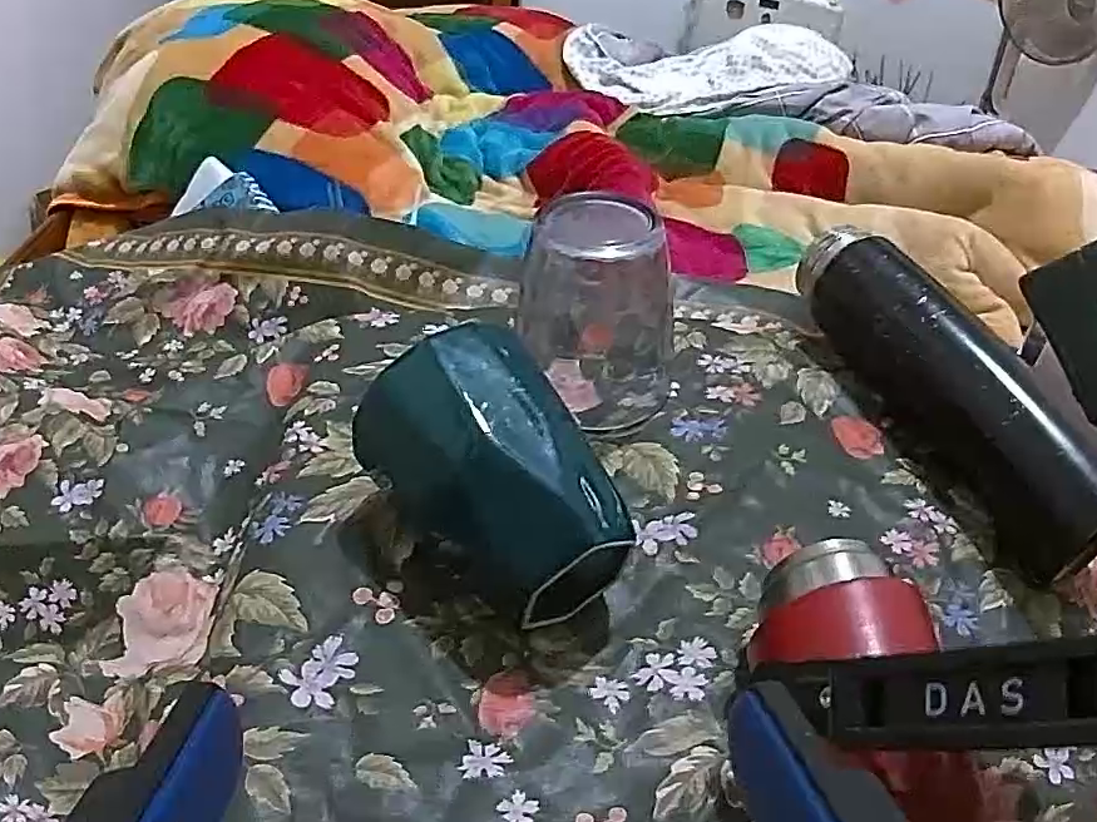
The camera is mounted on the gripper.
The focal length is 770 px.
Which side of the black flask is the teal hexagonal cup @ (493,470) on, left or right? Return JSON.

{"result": "left"}

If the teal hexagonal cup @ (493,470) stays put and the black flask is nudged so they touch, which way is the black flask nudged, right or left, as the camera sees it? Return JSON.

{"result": "left"}

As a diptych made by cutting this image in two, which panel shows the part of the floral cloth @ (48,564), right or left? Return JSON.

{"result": "left"}

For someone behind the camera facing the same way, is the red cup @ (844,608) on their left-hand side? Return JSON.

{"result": "no"}

